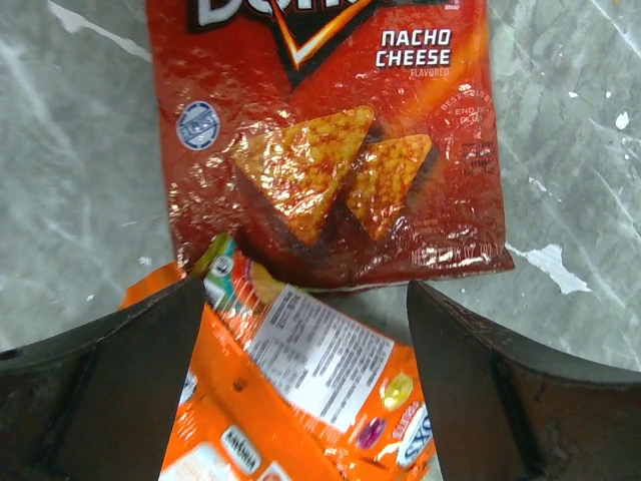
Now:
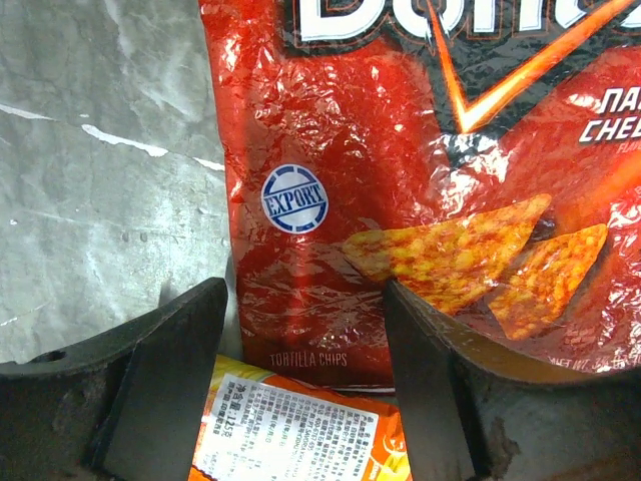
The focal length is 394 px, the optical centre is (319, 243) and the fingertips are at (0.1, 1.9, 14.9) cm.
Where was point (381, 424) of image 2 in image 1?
[395, 349]
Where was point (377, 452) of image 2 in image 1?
[388, 369]
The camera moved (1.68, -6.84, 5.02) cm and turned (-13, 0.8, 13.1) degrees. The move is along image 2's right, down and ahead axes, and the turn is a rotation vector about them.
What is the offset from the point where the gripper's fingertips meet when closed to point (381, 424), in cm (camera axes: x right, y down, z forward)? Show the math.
Same point in image 1: (395, 349)
Lens distortion: small
Without the rotation = (395, 349) rotated by (13, -0.8, -13.1) degrees = (399, 239)
Shift in y = 239 − 424 = -185 px
Pixels from centre = 239 − 243 = -4 px
Depth = (focal length × move down − pixels from centre × move ahead) ÷ shift = (394 × (-6.84) − (-4) × 5.02) ÷ (-185) = (-2694.96 − (-20.08)) ÷ (-185) = -2674.88 ÷ (-185) = 14.5 cm
Right of the camera = (x − centre x) × depth ÷ focal length = (381 − 319) × 14.5 ÷ 394 = 2.3 cm
Down from the camera = (y − centre y) × depth ÷ focal length = (424 − 243) × 14.5 ÷ 394 = 6.7 cm
Offset = (right, down, depth) − fingertips = (2.3, 6.7, 14.5) − (0.1, 1.9, 14.9) = (2.2, 4.8, -0.4) cm
Is that point where the fingertips would close? no
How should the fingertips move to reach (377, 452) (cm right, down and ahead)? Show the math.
Same point in image 1: (388, 369)
Lens distortion: small
Without the rotation = (388, 369) rotated by (13, -0.8, -13.1) degrees = (395, 259)
Shift in y = 259 − 452 = -193 px
Pixels from centre = 259 − 243 = 16 px
Depth = (focal length × move down − pixels from centre × move ahead) ÷ shift = (394 × (-6.84) − 16 × 5.02) ÷ (-193) = (-2694.96 − 80.32) ÷ (-193) = -2775.28 ÷ (-193) = 14.4 cm
Right of the camera = (x − centre x) × depth ÷ focal length = (377 − 319) × 14.4 ÷ 394 = 2.1 cm
Down from the camera = (y − centre y) × depth ÷ focal length = (452 − 243) × 14.4 ÷ 394 = 7.6 cm
Offset = (right, down, depth) − fingertips = (2.1, 7.6, 14.4) − (0.1, 1.9, 14.9) = (2.0, 5.7, -0.5) cm
Is that point where the fingertips would close? no
